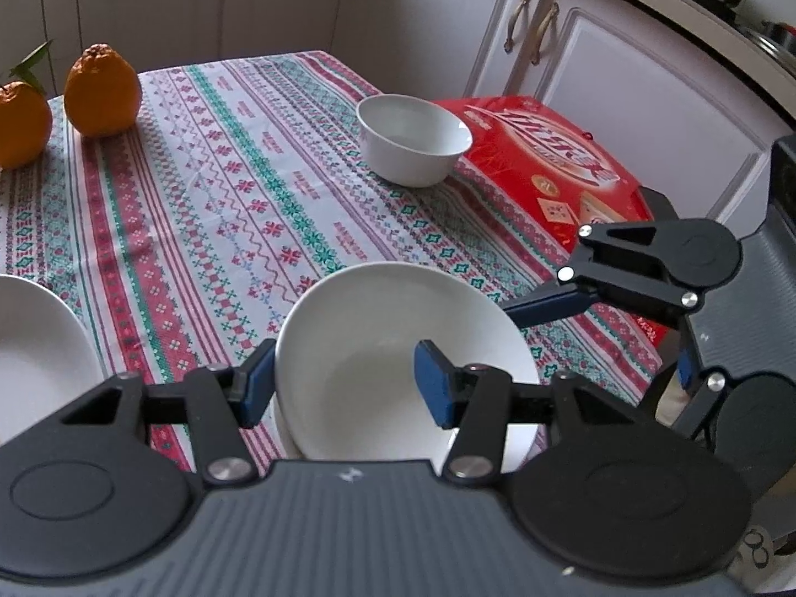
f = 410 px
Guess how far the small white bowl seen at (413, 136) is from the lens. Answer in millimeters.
404 mm
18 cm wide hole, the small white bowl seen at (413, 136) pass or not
yes
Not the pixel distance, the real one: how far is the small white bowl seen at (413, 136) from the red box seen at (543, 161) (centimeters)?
20.9 cm
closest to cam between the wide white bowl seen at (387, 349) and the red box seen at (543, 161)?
the wide white bowl
